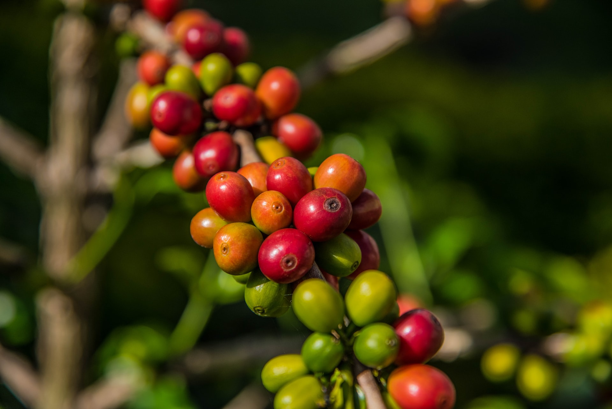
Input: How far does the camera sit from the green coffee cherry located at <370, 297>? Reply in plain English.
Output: Along the camera's viewing axis, the green coffee cherry located at <370, 297> is 16cm out.
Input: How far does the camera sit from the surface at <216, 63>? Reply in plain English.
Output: Along the camera's viewing axis, the surface at <216, 63> is 21cm out.
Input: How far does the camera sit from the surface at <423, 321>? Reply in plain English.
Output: Along the camera's viewing axis, the surface at <423, 321> is 16cm out.
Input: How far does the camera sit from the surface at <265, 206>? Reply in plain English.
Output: Along the camera's viewing axis, the surface at <265, 206> is 16cm out.
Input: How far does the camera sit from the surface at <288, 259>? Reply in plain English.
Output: Along the camera's viewing axis, the surface at <288, 259> is 15cm out.
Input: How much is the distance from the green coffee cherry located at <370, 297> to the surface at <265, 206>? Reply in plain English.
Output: Between the green coffee cherry located at <370, 297> and the surface at <265, 206>, the distance is 4cm.
